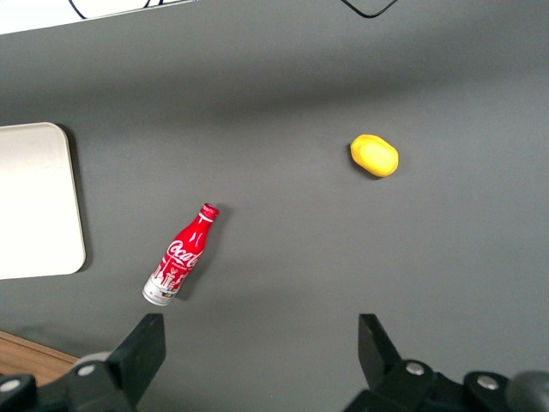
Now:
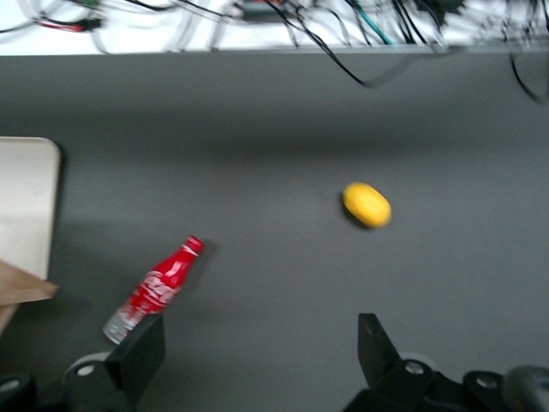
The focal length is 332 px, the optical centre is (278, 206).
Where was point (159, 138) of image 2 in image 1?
[158, 108]
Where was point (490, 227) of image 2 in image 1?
[506, 163]
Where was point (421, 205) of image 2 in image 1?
[432, 148]
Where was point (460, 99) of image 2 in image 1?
[479, 20]
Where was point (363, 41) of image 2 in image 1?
out of view
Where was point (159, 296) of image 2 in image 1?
[184, 262]
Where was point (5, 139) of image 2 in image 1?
[13, 127]
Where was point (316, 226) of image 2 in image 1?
[325, 180]
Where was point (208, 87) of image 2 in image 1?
[198, 45]
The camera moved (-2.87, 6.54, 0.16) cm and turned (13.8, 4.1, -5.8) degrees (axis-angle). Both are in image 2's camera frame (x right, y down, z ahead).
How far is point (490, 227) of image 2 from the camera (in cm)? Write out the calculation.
Match in image 1: (506, 163)
Lens distortion: small
Corrected for the turn = (506, 163) rotated by (-13.8, -4.1, 5.8) degrees = (473, 265)
Shift in y = 265 - 227 = 38 px
Pixels from centre = 265 - 206 = 59 px
Depth = (focal length * move down - pixels from centre * move ahead) / shift = (332 * 6.54 - 59 * 0.16) / 38 = (2171.28 - 9.44) / 38 = 2161.84 / 38 = 56.9 cm
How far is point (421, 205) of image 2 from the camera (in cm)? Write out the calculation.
Match in image 1: (432, 148)
Lens distortion: small
Corrected for the turn = (432, 148) rotated by (-13.8, -4.1, 5.8) degrees = (404, 243)
Shift in y = 243 - 205 = 38 px
Pixels from centre = 243 - 206 = 37 px
Depth = (focal length * move down - pixels from centre * move ahead) / shift = (332 * 6.54 - 37 * 0.16) / 38 = (2171.28 - 5.92) / 38 = 2165.36 / 38 = 57.0 cm
